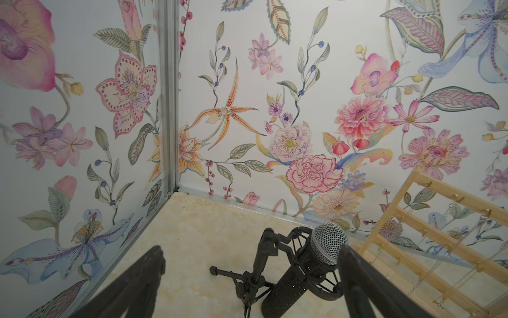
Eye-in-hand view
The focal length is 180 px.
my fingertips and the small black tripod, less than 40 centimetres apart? Yes
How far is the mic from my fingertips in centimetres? 18.8 centimetres
